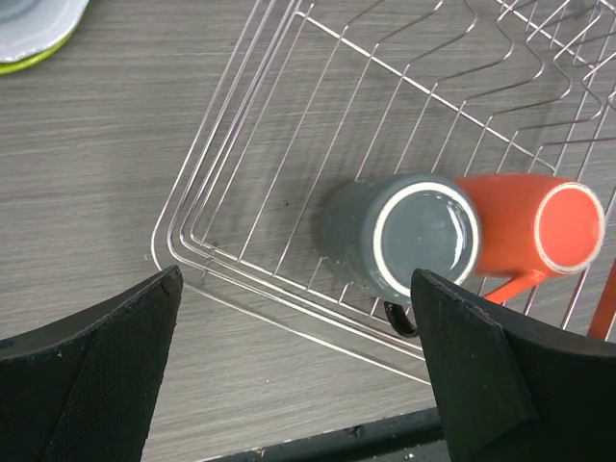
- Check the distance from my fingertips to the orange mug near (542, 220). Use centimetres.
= 16.4
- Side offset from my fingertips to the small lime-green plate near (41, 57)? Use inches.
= left 7.0
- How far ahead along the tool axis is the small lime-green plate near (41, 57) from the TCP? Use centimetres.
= 17.7
